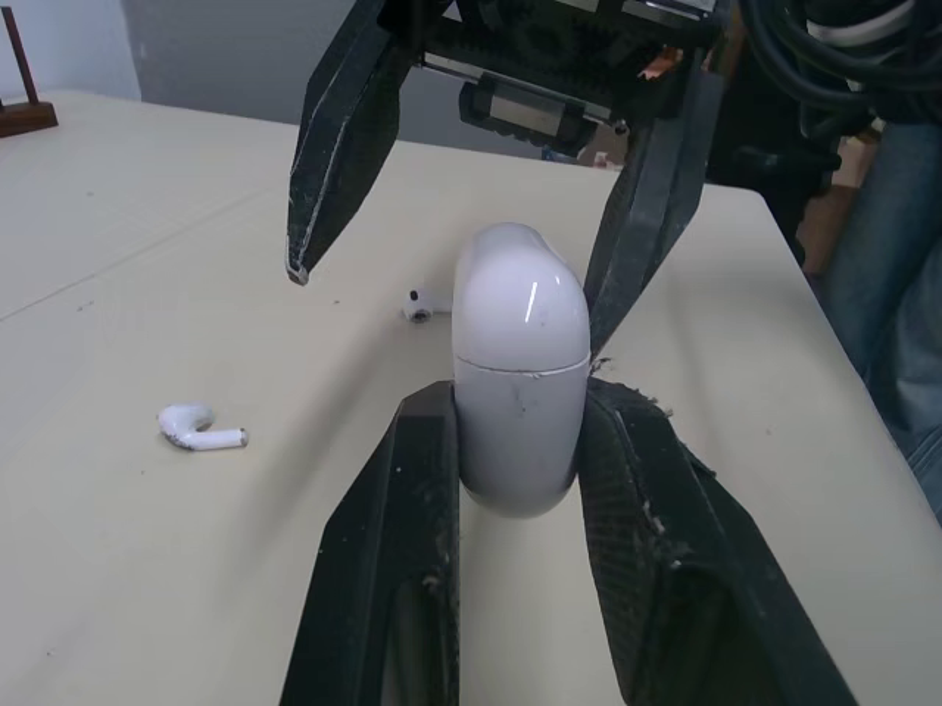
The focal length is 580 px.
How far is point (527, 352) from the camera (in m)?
0.078
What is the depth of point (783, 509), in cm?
20.3
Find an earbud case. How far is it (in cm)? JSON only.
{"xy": [517, 330], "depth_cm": 7.8}
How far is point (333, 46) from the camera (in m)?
0.125
